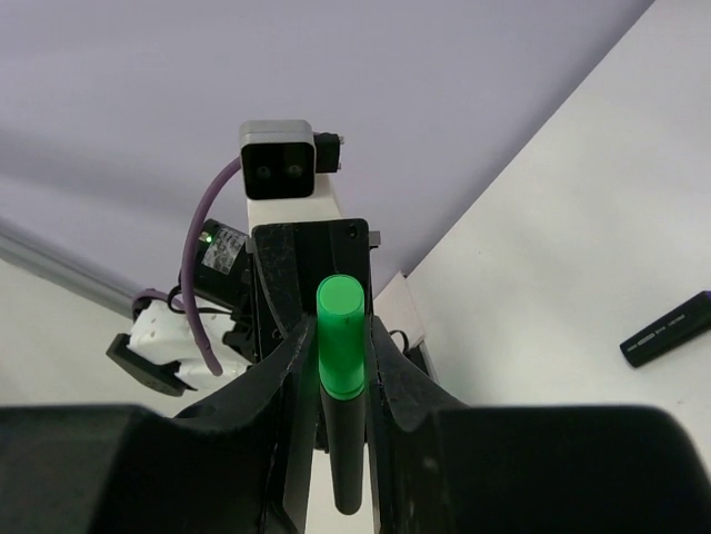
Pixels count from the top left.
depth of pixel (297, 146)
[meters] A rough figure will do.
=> That's 0.24 m.
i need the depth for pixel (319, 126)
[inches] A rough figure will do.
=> Roughly 24 in from the viewpoint.
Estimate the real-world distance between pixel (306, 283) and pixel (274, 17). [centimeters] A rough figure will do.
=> It comes to 45 cm.
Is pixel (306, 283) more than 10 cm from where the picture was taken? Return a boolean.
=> True
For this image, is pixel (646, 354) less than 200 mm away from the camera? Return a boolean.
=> False
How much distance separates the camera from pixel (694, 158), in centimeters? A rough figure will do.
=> Its depth is about 39 cm.
